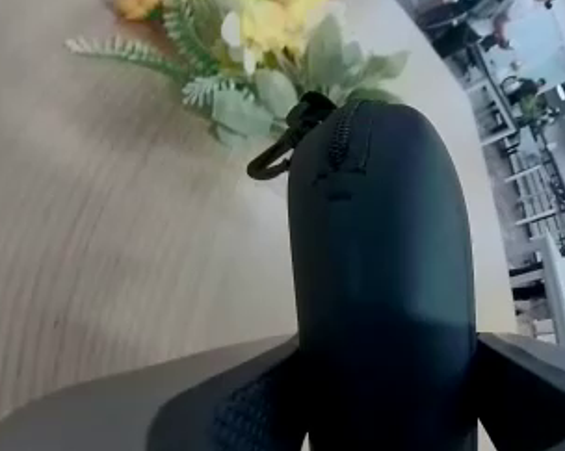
Operator: How far away from the viewer does the point at (x=183, y=51) sit?
Robot: 6.6 inches.
Operator: Can the camera see the case right now? (yes/no)
Robot: Yes
